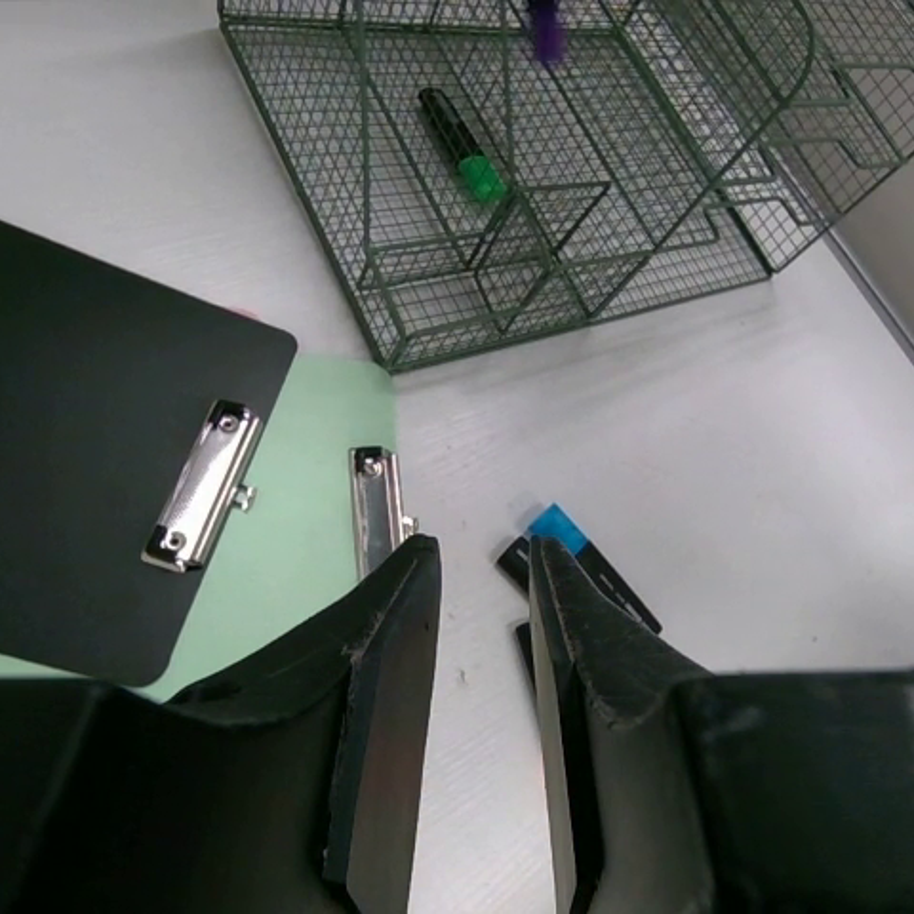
Prompt: Which gripper side, left or right, should face the metal clip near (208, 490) for a sideways push, as the camera sees it?
Response: Left.

Prompt: After a vertical cut through the gripper's center, which piece, left or right, should I keep to hold on to the metal clip?
Response: Left.

